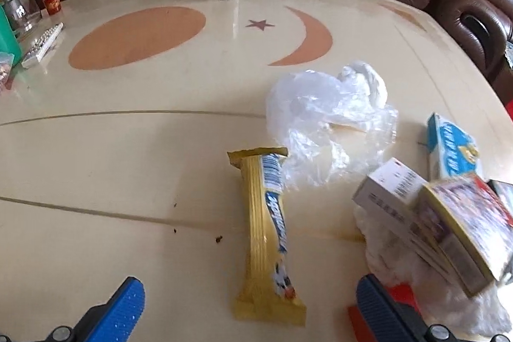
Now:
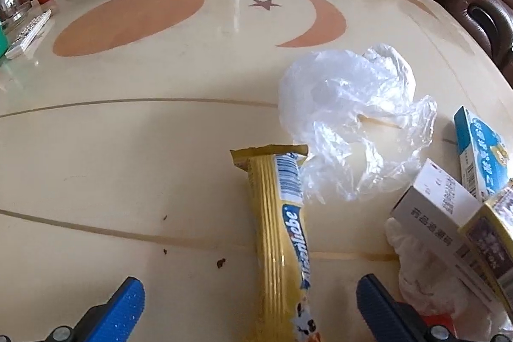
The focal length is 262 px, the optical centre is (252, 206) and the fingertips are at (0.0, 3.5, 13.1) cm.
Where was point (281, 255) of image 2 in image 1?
[263, 230]
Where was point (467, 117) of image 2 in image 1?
[437, 121]
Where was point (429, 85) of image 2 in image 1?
[406, 94]
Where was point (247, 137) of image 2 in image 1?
[241, 141]
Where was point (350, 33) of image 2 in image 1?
[335, 49]
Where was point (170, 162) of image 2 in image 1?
[178, 162]
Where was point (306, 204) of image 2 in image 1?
[285, 192]
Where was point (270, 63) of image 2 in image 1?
[263, 79]
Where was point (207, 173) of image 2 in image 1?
[208, 170]
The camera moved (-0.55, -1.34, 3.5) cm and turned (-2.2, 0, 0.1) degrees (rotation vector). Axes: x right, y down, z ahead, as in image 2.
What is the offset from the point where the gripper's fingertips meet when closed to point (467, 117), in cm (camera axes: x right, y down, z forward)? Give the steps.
Match in image 1: (437, 121)
Lens distortion: too large to triangulate
Depth ≈ 15.6 cm
Right of the camera ≈ 18.3 cm
Down from the camera ≈ -7.6 cm
Offset = (right, down, depth) − fingertips = (18.3, -7.6, 15.6) − (0.0, 3.5, 13.1) = (18.3, -11.1, 2.5) cm
If I closed now, would that point be between the fingertips? no
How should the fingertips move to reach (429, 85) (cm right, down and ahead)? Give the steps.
Match in image 1: (406, 94)
Lens distortion: too large to triangulate
Depth ≈ 20.1 cm
Right of the camera ≈ 18.1 cm
Down from the camera ≈ -12.5 cm
Offset = (right, down, depth) − fingertips = (18.1, -12.5, 20.1) − (0.0, 3.5, 13.1) = (18.1, -16.0, 7.0) cm
If I closed now, would that point be between the fingertips? no
